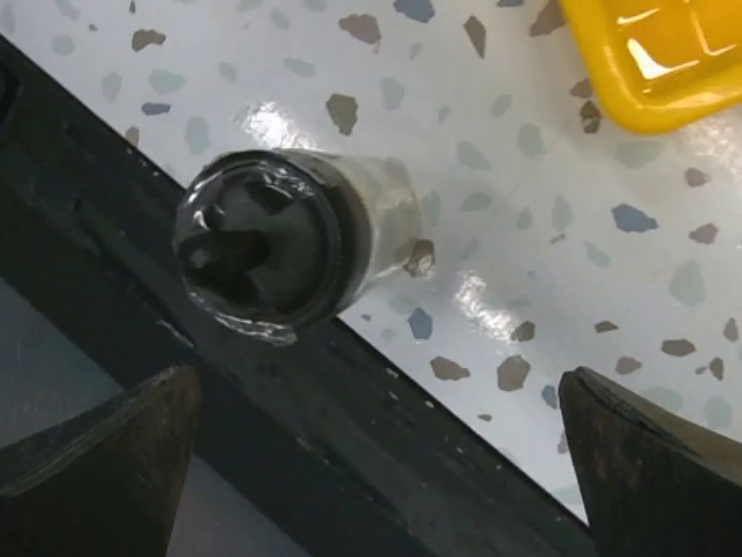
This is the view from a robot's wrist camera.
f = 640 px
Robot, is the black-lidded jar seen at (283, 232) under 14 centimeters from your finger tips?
Yes.
